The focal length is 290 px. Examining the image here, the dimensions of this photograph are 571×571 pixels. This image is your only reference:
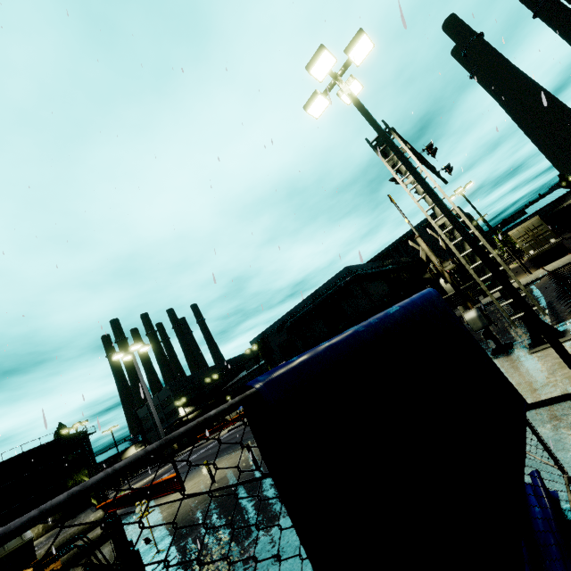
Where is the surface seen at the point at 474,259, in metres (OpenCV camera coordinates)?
(6.20, -0.86, 9.38)

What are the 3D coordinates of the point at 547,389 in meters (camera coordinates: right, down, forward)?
(5.71, 2.27, 6.22)

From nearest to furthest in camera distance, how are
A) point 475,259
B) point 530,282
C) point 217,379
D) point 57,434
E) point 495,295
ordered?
point 475,259 → point 530,282 → point 495,295 → point 57,434 → point 217,379

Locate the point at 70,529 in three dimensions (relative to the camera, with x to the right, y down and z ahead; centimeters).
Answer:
(-1283, 1453, 1700)

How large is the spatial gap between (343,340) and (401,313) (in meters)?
1.26

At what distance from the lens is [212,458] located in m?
27.8

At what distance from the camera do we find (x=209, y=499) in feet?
44.6

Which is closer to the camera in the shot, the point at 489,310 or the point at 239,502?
the point at 239,502

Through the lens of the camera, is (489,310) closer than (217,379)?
Yes

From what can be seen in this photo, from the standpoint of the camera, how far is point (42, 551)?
1579 cm

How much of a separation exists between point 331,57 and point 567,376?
9746 millimetres

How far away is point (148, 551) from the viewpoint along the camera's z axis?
11.1m

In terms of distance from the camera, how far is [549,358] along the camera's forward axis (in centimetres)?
762

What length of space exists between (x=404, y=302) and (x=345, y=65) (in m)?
8.33

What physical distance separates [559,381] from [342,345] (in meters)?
7.20

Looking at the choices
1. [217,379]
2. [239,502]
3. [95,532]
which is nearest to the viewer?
[239,502]

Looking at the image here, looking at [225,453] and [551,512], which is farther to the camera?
[225,453]

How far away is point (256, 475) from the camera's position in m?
12.3

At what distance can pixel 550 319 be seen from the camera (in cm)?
1146

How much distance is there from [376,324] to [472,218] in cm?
8959

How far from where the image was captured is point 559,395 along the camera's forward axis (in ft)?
18.9

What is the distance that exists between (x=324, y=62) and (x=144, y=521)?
23726 millimetres

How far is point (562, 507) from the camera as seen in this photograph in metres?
3.69
